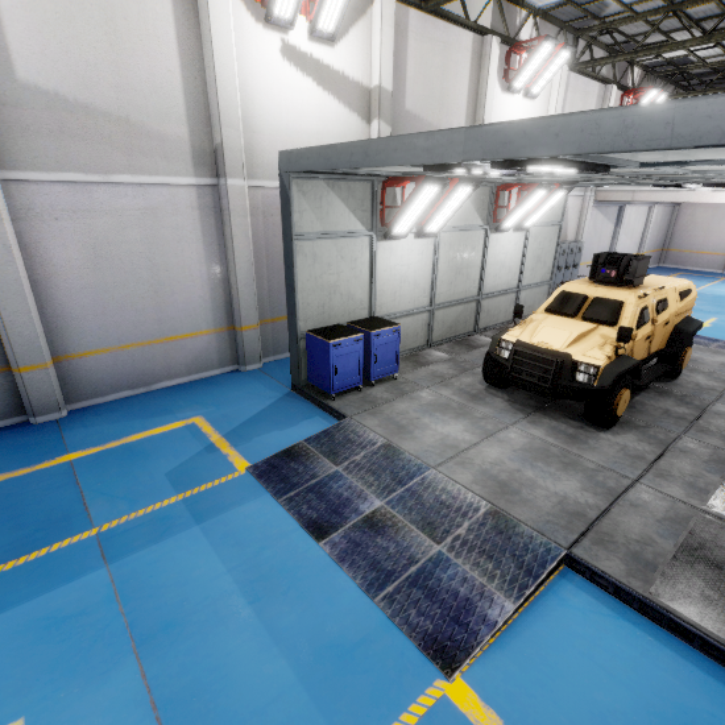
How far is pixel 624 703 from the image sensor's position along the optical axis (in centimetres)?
340

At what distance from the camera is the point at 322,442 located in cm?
687

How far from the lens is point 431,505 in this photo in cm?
544

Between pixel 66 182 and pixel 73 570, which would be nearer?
pixel 73 570

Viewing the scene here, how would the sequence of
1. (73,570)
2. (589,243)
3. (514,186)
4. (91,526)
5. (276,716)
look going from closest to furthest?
(276,716), (73,570), (91,526), (514,186), (589,243)

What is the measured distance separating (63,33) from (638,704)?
10.9 meters

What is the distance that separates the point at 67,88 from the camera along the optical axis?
682 centimetres

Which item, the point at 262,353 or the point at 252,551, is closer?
the point at 252,551

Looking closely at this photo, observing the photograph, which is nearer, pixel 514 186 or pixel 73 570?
pixel 73 570

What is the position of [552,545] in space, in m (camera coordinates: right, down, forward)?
(2.18, 2.09, 4.75)

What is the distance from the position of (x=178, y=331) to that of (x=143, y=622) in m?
6.10

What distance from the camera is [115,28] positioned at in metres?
6.98

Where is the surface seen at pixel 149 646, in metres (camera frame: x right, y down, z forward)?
(-1.96, 2.62, 3.83)

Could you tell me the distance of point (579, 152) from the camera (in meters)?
3.73

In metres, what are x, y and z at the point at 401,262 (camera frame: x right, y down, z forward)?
(0.89, -2.25, 9.63)

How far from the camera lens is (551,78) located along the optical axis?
44.3 feet

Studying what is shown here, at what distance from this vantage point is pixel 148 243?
26.7 feet

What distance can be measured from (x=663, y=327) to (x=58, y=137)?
37.0ft

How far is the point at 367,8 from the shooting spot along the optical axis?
9606mm

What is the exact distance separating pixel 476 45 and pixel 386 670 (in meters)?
14.5

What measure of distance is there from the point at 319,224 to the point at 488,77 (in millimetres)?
8282

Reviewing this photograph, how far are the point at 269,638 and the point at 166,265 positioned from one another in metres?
7.06

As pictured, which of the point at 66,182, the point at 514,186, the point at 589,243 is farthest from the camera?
the point at 589,243
